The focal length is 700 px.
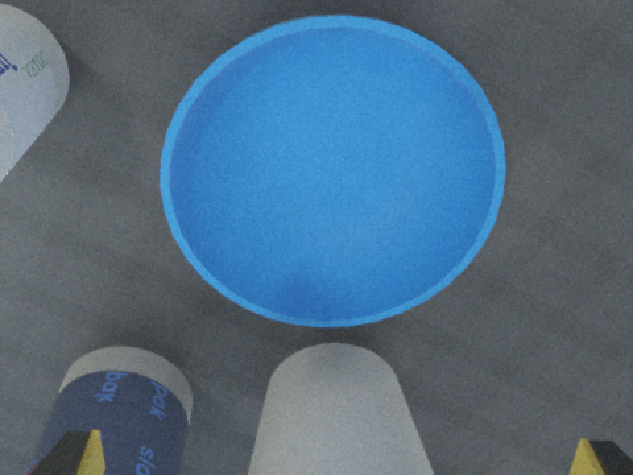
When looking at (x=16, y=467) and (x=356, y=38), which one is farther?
(x=16, y=467)

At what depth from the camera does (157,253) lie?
269mm

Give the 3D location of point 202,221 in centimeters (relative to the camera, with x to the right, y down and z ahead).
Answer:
(-3.9, -0.6, 23.9)

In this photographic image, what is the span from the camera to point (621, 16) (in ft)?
0.75

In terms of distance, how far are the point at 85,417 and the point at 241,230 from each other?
0.09 meters

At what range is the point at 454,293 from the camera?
11.10 inches

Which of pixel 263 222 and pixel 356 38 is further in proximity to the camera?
pixel 263 222

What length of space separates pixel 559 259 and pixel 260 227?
0.385 ft

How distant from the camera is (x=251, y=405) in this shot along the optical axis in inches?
12.23

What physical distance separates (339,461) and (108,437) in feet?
0.28

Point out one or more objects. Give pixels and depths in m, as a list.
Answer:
- bowl (332, 170): 0.248 m

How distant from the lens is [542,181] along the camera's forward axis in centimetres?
25.7

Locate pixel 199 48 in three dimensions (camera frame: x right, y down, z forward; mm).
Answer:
(-39, -62, 229)

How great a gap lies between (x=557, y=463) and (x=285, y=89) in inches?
8.82

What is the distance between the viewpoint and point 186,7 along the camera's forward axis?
22.2 cm

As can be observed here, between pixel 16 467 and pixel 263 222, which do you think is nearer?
pixel 263 222

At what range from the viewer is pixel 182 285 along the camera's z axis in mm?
277

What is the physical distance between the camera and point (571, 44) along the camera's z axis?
232 mm
